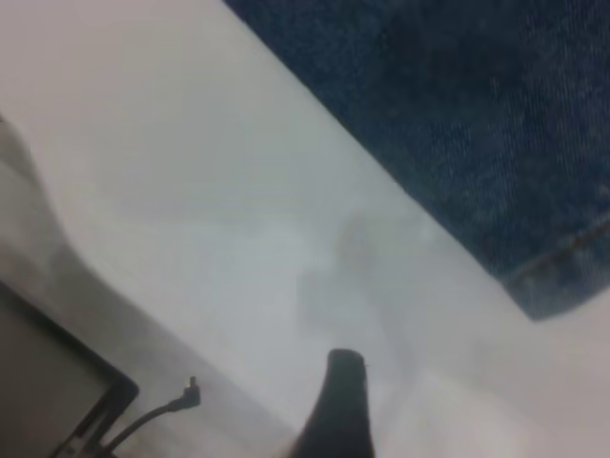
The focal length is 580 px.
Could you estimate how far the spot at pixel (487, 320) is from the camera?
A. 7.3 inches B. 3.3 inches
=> A.
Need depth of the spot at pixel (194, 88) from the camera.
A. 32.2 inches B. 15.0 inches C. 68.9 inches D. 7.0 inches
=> D.
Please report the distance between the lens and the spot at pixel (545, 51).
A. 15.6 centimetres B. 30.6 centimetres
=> A.
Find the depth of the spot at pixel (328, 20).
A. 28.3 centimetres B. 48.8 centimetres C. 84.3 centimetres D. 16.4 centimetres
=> D.
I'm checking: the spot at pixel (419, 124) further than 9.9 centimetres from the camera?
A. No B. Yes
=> B.
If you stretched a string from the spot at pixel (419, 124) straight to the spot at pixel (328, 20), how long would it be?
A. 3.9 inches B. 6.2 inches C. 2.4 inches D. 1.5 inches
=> D.
